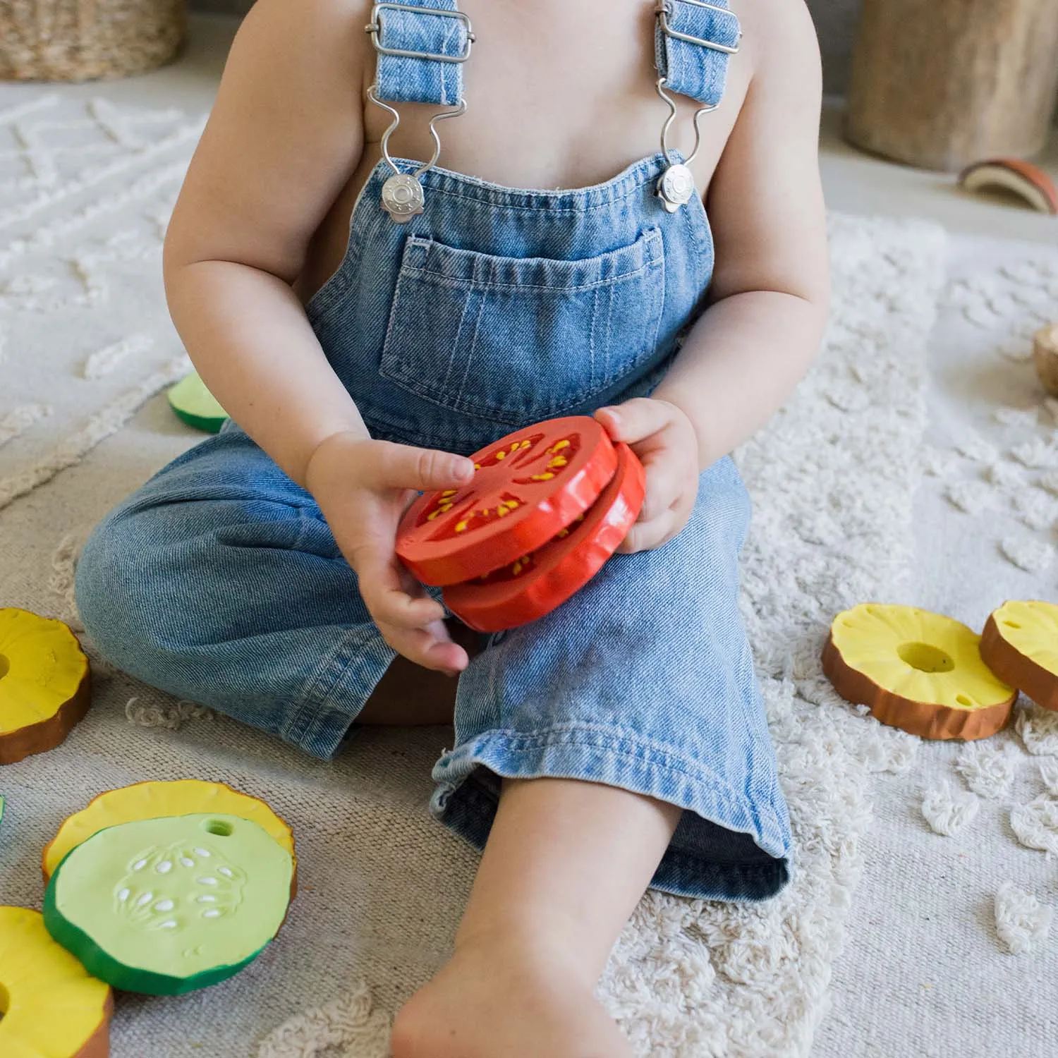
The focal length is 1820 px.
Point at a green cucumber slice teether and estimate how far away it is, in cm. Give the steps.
Location: (169, 901)
Endpoints: (44, 924), (290, 879)
Size in pixels = sqrt((290 - 44)^2 + (924 - 879)^2) = 250 px
Real size ≈ 7.2 cm
Depth = focal length * real size / size in pixels = 1820 * 7.2 / 250 = 52.4 cm
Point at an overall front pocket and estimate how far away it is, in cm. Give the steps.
Location: (520, 326)
Endpoints: (385, 343), (662, 309)
Size in pixels = sqrt((662 - 385)^2 + (343 - 309)^2) = 279 px
Real size ≈ 9.6 cm
Depth = focal length * real size / size in pixels = 1820 * 9.6 / 279 = 62.6 cm
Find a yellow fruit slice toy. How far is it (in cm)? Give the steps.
Location: (160, 808)
Endpoints: (63, 823), (270, 808)
Size in pixels = sqrt((270 - 63)^2 + (823 - 808)^2) = 208 px
Real size ≈ 6.5 cm
Depth = focal length * real size / size in pixels = 1820 * 6.5 / 208 = 56.9 cm
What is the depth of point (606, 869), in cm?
52.3
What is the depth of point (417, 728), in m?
0.633
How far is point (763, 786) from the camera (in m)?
0.565
